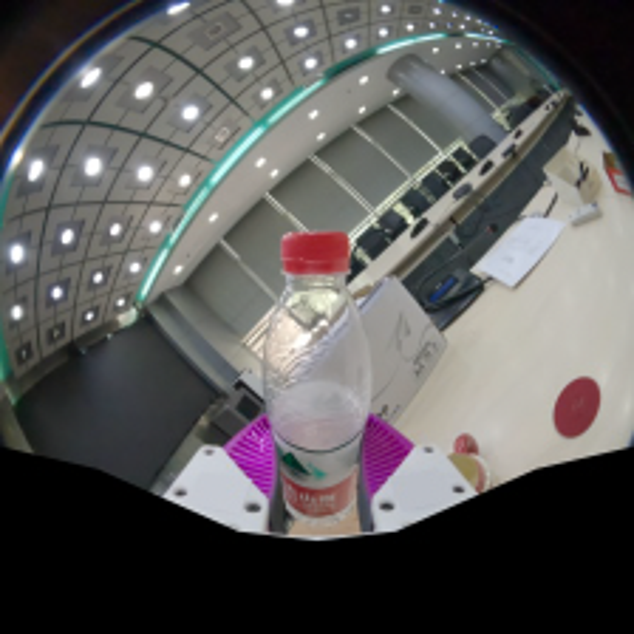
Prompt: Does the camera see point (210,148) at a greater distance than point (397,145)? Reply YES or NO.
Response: NO

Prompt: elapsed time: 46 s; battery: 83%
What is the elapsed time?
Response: 46 s

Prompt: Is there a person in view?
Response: No, nobody is visible in the photo.

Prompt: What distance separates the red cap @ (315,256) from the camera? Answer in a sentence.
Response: That's 9 centimeters.

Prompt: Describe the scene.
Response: A gripper with purple fingers is at a clear plastic bottle in what looks like a large meeting room. A pale table with papers and boxes stretches off to the right, with a row of dark chairs further back. The ceiling is covered with many small lights and crossed by a glowing green strip.

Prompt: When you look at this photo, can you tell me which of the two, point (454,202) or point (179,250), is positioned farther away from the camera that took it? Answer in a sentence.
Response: Point (179,250) is farther.

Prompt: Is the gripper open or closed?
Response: The gripper is partly open, with its fingers on either side of the bottle.

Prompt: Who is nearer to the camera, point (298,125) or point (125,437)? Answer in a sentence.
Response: It looks like point (125,437) is nearer.

